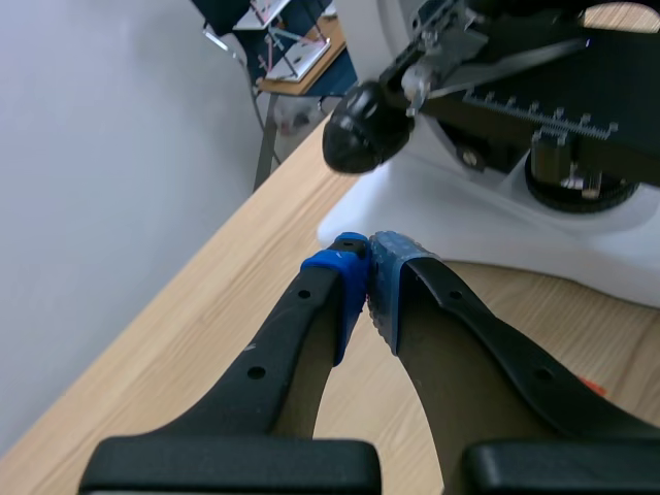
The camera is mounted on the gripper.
Q1. Which sits further from the lens, the round black knob located at column 366, row 128 or the point located at column 522, row 62?
A1. round black knob

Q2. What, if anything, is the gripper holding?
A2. Nothing visible; its fingertips are closed together.

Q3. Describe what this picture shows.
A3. A gripper with blue-tipped fingers is over a light wood tabletop, in front of a white-based device with black and metal parts, with a grey wall to the left and a chair in the background.

Q4. For the surface at column 326, row 81 and the surface at column 623, row 209, whose distance to the camera is larger?
A4. surface at column 326, row 81

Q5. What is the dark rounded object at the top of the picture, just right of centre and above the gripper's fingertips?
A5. It is a black, bulb-shaped knob or handle attached to a metal mechanism.

Q6. Estimate how far from the lens the surface at column 230, row 81 is. (Unit: m) Leave out the unit.
A6. 1.511

